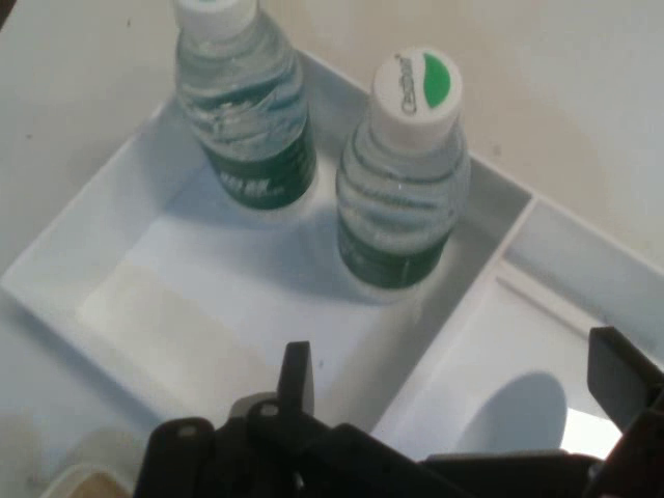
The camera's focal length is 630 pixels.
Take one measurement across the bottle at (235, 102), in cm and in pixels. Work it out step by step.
True span: about 5.8 cm
Endpoints: (183, 111), (303, 92)
Span in pixels = sqrt((303 - 183)^2 + (111 - 92)^2) = 121 px
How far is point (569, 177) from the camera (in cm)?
41.0
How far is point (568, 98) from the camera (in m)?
0.429
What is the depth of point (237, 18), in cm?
24.7
